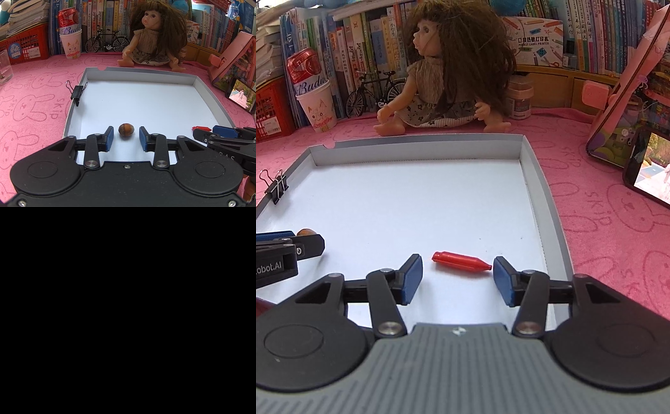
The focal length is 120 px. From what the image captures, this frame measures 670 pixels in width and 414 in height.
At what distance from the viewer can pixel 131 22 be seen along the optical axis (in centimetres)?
34.2

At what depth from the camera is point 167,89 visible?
0.279 metres

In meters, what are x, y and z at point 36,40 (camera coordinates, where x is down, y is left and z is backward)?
(-0.229, 0.347, -0.315)

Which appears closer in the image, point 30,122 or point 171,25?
point 30,122

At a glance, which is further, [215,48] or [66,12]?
[215,48]

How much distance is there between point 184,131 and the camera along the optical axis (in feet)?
0.631

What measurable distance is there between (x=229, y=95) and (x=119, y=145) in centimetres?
38.7

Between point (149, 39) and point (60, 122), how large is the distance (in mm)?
337

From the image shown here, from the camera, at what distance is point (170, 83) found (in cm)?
30.1

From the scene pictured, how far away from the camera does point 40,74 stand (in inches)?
11.23

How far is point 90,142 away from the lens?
85 mm

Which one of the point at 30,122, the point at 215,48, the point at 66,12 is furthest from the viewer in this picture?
the point at 215,48

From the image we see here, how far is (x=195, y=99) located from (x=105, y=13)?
421 millimetres

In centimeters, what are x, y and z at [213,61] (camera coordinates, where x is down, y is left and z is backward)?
(-13.7, -30.3, -32.6)

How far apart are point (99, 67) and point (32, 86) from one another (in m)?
0.202

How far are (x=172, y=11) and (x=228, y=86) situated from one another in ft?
0.984

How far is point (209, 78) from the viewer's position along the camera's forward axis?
37.7cm

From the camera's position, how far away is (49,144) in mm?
145

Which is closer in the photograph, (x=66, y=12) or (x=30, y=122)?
(x=30, y=122)

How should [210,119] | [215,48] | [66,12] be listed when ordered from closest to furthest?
[210,119] → [66,12] → [215,48]

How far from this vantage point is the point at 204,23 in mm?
355

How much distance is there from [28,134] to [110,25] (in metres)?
0.440

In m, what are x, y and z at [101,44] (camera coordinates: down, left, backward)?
(-0.209, 0.097, -0.410)
